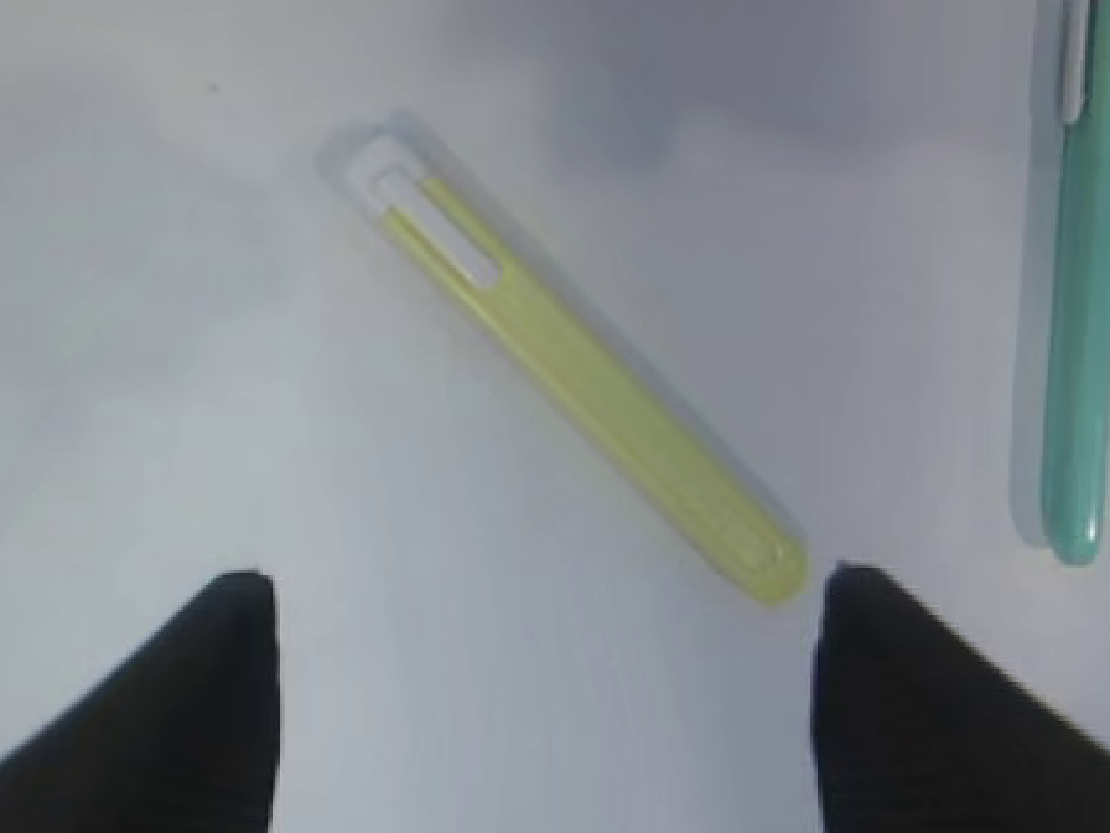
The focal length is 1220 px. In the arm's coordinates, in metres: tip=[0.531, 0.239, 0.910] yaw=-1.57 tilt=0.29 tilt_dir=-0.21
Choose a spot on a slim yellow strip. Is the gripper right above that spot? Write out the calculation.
Slim yellow strip: at (573, 378)
Spot straight below the gripper: (497, 432)
Error right in the picture ≈ 0.015 m
Error up in the picture ≈ 0.013 m
Picture right, in the arm's axes = (cos(yaw), sin(yaw)) = (cos(-1.57), sin(-1.57)) = (0.001, -1.000)
Picture up, in the arm's axes = (-sin(yaw), cos(yaw)) = (1.000, 0.001)
Move = error right × picture right + error up × picture up = 0.015 × (0.001, -1.000) + 0.013 × (1.000, 0.001) = (0.013, -0.015) m
Target = tip + move = (0.531, 0.239) + (0.013, -0.015) = (0.544, 0.224) m
Length of the move = √(0.013² + (-0.015)²) = 0.01985 m
Lined up (within 0.02 m)? 0.01985 < 0.02, so yes
